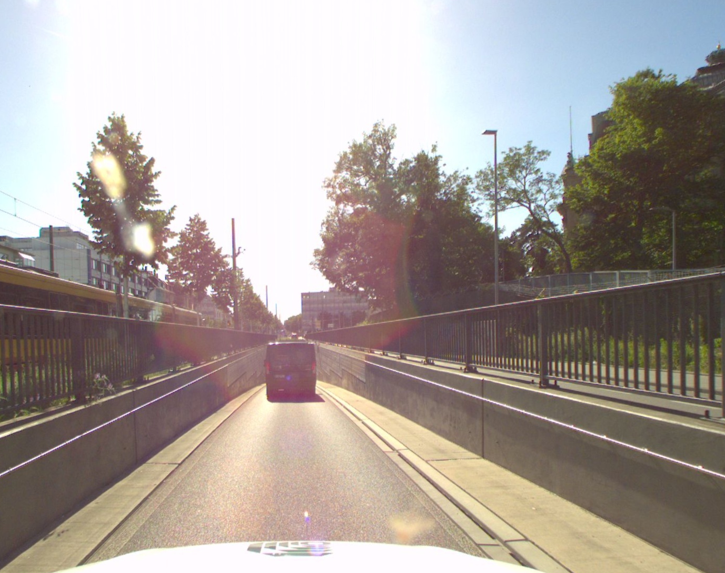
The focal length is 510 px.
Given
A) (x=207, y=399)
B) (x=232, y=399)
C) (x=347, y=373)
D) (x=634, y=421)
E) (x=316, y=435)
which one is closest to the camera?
(x=634, y=421)

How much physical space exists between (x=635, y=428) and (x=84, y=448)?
509 centimetres

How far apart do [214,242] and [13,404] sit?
18.2 m

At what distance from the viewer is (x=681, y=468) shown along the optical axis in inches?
148

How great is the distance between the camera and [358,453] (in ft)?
25.2

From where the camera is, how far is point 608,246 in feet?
121

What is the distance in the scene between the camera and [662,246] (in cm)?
3349

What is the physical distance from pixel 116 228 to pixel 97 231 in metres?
0.45

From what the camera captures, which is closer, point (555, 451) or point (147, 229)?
point (555, 451)

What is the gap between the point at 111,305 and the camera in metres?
21.6

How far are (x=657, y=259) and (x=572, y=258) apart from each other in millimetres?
6746

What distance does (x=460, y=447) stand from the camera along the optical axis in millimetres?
7954

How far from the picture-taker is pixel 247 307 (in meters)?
41.6

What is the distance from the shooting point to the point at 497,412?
6.83 meters

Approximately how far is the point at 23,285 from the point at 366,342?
1168 centimetres

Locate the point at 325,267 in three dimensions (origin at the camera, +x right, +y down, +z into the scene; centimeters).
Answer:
(-456, -214, 5913)

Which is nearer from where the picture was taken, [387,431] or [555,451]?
[555,451]

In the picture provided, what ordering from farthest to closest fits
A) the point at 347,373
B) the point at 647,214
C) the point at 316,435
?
the point at 647,214 > the point at 347,373 > the point at 316,435

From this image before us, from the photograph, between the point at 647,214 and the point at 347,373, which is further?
the point at 647,214

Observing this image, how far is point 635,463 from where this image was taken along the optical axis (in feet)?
14.0

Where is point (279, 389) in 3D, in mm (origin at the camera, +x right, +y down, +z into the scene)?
(-3341, 4003, 19595)

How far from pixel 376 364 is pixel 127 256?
25.7 feet

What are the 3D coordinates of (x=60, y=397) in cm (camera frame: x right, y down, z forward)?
(-325, 115, 497)
